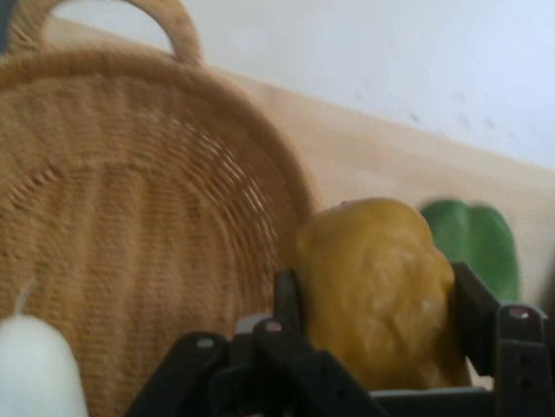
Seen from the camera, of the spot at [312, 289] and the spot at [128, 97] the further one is the spot at [128, 97].
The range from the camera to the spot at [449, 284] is 16.9 centimeters.
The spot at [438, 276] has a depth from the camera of 16.7 centimeters.
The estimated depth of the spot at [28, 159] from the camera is 37.4 centimeters.
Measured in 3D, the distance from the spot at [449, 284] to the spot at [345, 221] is 3.4 centimeters.
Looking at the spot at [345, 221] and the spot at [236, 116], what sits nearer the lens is the spot at [345, 221].
